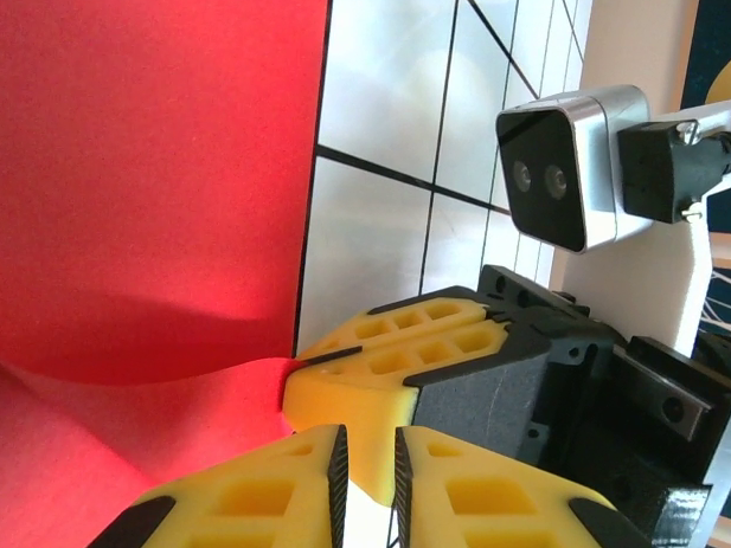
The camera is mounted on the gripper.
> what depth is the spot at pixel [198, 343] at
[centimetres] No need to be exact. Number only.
12
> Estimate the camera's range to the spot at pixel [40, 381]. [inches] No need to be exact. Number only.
4
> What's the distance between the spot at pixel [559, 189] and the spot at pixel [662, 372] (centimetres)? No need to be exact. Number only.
5
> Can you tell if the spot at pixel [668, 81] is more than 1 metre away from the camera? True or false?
false
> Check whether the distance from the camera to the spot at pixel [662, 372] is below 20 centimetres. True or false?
true
